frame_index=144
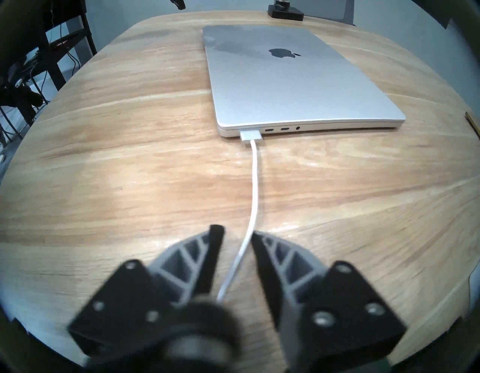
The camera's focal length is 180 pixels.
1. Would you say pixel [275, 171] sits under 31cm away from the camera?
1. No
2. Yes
2. Yes
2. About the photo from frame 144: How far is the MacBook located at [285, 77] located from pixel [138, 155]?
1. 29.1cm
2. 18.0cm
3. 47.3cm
2. 18.0cm
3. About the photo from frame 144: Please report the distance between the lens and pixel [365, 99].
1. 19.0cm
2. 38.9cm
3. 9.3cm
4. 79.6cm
1. 19.0cm
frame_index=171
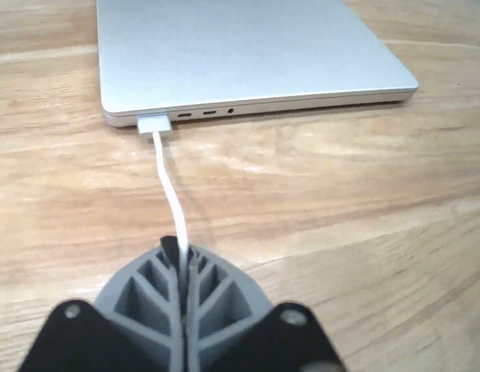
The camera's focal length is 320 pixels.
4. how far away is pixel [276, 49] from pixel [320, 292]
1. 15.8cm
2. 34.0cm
1. 15.8cm
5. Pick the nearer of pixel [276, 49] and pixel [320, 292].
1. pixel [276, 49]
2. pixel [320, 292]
2. pixel [320, 292]
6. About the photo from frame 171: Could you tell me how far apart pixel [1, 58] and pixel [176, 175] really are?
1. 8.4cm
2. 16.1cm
2. 16.1cm
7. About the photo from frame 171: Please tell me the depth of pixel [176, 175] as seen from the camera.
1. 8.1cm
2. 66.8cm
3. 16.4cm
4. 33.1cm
3. 16.4cm
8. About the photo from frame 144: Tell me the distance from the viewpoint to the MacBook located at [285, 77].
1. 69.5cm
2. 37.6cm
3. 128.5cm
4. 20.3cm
4. 20.3cm
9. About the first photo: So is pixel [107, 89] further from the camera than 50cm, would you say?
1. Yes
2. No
2. No
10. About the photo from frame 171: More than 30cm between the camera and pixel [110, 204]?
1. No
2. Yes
1. No
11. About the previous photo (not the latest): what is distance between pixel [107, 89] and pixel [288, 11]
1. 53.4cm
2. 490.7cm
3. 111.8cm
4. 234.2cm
1. 53.4cm
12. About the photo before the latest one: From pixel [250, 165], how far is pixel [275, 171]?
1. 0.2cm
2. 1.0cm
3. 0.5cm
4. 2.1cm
4. 2.1cm
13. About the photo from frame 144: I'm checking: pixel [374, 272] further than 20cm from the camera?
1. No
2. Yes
1. No
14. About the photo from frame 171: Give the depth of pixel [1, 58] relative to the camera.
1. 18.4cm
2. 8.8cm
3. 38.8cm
1. 18.4cm
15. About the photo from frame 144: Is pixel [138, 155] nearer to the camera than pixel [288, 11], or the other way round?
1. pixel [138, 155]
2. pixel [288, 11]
1. pixel [138, 155]
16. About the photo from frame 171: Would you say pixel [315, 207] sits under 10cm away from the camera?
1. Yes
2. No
2. No
